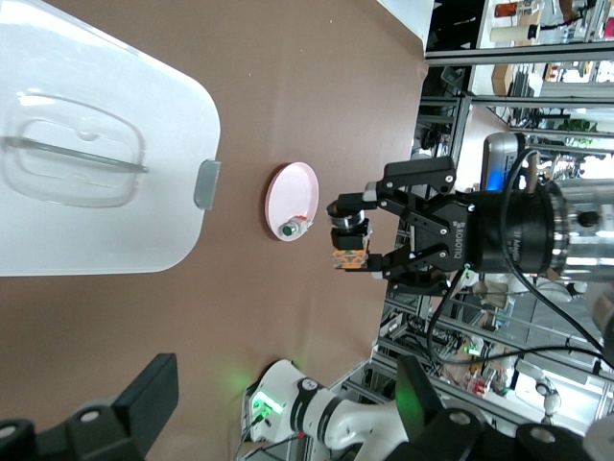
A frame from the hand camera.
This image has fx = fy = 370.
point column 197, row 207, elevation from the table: 15.3 centimetres
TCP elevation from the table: 45.8 centimetres
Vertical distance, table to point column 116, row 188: 15.2 centimetres
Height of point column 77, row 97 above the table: 15.1 centimetres
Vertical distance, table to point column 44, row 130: 15.2 centimetres
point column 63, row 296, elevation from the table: 0.0 centimetres
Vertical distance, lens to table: 54.5 centimetres
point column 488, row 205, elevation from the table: 47.9 centimetres
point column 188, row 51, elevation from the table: 0.0 centimetres
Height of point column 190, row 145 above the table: 15.2 centimetres
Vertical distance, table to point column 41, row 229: 15.3 centimetres
